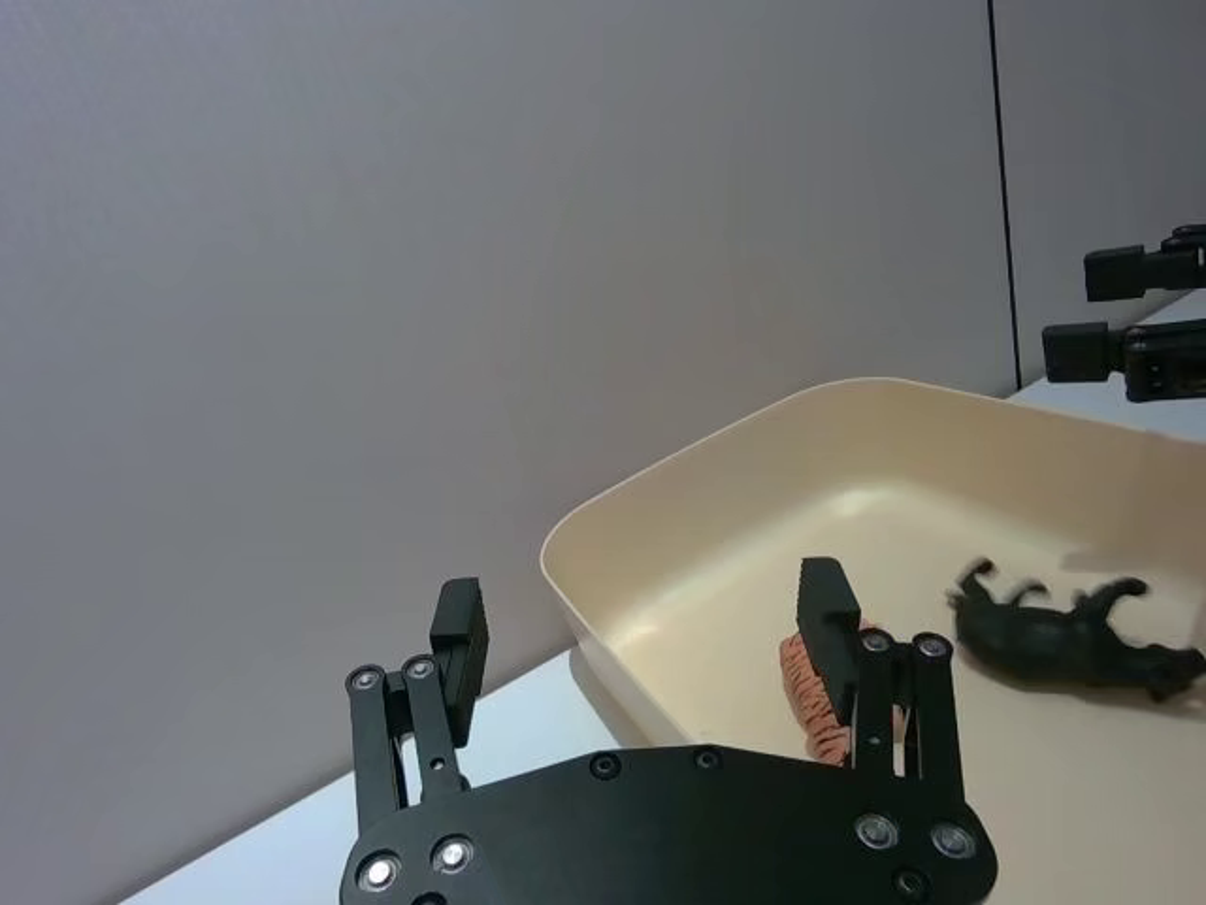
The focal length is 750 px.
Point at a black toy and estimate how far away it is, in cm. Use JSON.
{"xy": [1065, 643], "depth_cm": 29.9}
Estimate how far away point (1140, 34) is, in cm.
51.8
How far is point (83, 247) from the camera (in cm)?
26.9
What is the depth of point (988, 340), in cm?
53.5
